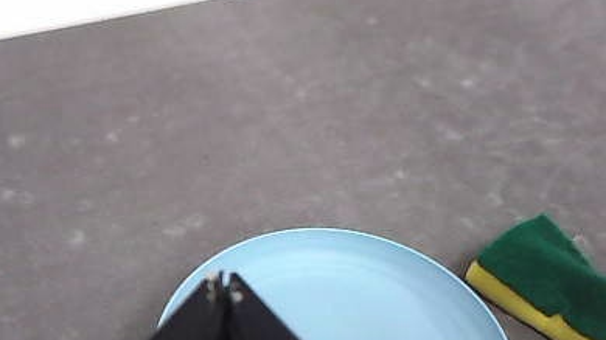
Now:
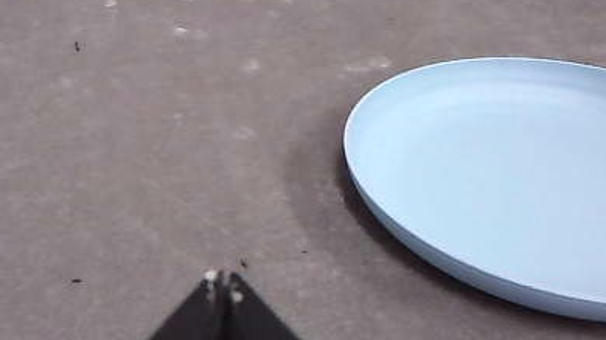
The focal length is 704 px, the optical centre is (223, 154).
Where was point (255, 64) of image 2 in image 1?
[81, 235]
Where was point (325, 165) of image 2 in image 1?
out of view
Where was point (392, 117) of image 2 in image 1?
hidden
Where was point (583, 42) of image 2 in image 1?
[368, 173]
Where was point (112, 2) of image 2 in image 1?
out of view
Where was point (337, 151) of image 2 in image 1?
out of view
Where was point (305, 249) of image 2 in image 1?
out of view
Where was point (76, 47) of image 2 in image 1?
out of view
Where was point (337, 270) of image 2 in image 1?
out of view
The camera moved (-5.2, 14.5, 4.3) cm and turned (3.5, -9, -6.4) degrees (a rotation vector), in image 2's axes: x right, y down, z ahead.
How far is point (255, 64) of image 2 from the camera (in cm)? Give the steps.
Match in image 1: (81, 235)
Lens distortion: small
With the camera's turn undone = (81, 235) rotated by (-3.5, 9, 6.4) degrees = (182, 267)
Disparity in y = 267 − 64 = 203 px
Pixels from centre = 267 − 154 = 113 px
Depth = (focal length × move down − pixels from centre × move ahead) ÷ disparity = (704 × 14.5 − 113 × 4.3) ÷ 203 = (10208 − 485.9) ÷ 203 = 9722.1 ÷ 203 = 47.9 cm
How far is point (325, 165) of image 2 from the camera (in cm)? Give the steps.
Match in image 1: out of view, so can't triangulate
Estimated depth ≈ 37.6 cm
